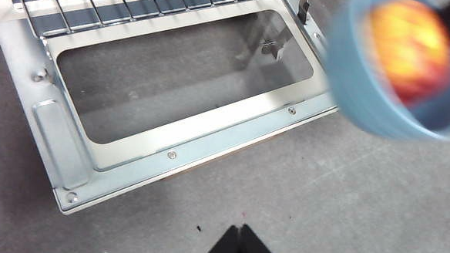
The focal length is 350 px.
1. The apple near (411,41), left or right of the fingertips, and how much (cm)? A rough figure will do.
right: 12 cm
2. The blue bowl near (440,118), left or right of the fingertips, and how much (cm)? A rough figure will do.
right: 15 cm
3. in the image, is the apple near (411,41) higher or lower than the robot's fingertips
higher
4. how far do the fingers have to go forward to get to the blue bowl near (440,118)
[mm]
~148 mm
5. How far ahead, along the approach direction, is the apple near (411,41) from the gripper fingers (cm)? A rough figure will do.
~15 cm
